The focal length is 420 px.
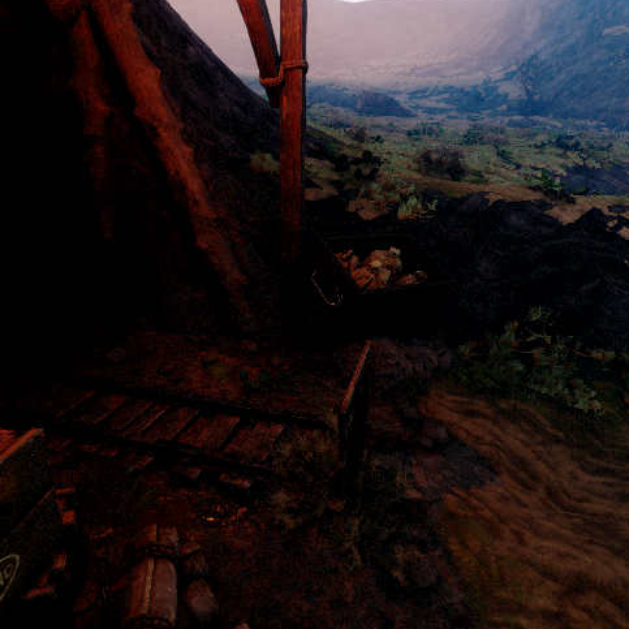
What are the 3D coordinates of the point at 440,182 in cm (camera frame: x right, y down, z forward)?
(230, -242, 793)

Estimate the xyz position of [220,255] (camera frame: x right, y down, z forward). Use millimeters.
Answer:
(-1197, -729, 5204)

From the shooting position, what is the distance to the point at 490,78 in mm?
63904

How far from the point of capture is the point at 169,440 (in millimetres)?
3182

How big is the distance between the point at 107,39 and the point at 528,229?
6.39 metres

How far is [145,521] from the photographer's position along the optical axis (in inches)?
104

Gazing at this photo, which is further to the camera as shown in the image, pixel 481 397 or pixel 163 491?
pixel 481 397

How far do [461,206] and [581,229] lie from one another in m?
1.93

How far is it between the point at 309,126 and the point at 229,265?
735cm

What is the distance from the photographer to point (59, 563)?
71.1 inches

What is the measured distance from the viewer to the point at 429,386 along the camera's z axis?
4.87 metres

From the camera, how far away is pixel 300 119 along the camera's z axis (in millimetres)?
4729

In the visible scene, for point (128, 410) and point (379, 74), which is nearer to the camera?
point (128, 410)

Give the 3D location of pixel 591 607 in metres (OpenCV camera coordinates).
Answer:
(1.72, 1.83, 2.65)

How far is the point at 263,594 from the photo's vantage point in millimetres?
2314

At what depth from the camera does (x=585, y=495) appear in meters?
3.71

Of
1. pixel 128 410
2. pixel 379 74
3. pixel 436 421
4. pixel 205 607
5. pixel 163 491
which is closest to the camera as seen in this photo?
pixel 205 607

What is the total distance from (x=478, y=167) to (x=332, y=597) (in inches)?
524

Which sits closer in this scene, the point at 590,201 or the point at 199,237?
the point at 199,237

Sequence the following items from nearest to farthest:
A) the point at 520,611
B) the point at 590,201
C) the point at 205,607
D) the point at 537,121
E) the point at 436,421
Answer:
the point at 205,607 < the point at 520,611 < the point at 436,421 < the point at 590,201 < the point at 537,121

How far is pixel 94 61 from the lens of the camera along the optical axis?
4964 mm

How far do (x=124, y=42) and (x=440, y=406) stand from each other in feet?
17.8

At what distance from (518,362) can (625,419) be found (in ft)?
4.11
